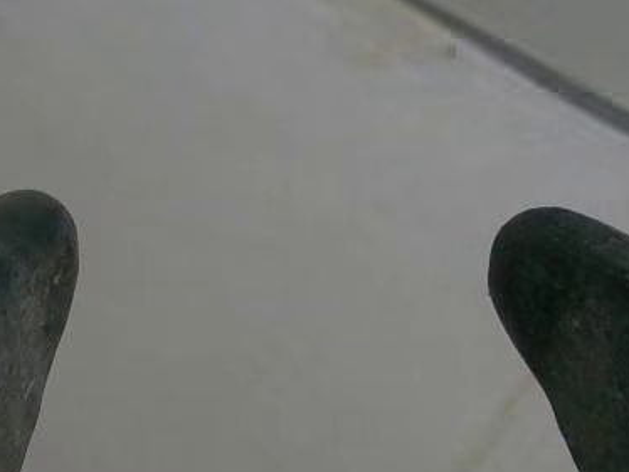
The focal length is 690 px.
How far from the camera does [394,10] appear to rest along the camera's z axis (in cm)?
39.7

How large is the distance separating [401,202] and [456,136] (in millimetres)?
56

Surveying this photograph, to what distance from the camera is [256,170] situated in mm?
464

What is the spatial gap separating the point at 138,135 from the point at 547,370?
41.3 cm

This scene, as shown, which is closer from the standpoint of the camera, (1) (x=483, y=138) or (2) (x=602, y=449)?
(2) (x=602, y=449)

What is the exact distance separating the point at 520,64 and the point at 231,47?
0.568ft

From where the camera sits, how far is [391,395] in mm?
532

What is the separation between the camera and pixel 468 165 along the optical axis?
0.435m

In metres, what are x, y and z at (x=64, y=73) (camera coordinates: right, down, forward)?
(-0.173, -0.113, 0.457)

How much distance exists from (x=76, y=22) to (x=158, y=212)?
0.145 m

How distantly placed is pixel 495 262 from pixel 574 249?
0.056 feet

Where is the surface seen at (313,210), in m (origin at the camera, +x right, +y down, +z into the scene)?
(-0.001, -0.017, 0.470)

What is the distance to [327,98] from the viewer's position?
0.431 m

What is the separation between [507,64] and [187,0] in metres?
0.196

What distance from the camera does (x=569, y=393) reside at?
91mm

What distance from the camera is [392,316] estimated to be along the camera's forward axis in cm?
49.8

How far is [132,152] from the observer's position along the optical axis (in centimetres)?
47.6

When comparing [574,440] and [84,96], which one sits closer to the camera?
[574,440]

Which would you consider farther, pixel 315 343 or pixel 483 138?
pixel 315 343

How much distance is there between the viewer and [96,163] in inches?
19.14

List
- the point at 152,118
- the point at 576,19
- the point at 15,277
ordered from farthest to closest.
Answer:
the point at 152,118, the point at 576,19, the point at 15,277

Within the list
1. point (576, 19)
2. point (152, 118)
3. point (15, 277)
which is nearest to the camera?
point (15, 277)

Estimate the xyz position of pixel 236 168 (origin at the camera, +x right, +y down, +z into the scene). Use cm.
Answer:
(-5.3, -4.5, 46.6)
